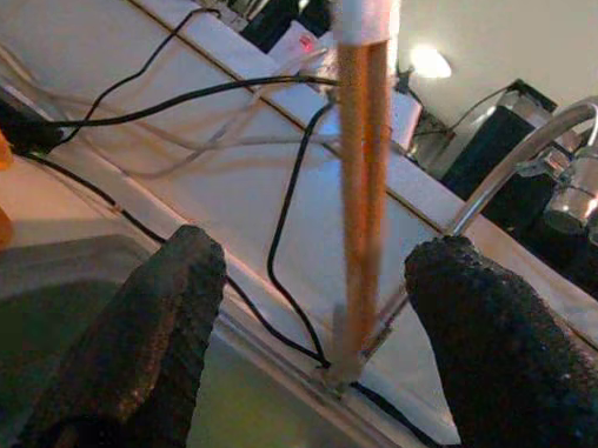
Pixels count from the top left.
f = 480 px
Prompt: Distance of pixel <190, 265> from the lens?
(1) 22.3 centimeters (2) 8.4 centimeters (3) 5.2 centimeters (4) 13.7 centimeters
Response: 2

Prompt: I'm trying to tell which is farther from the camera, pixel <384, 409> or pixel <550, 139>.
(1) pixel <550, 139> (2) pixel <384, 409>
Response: 2

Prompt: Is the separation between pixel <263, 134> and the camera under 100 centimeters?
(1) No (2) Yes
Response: 2

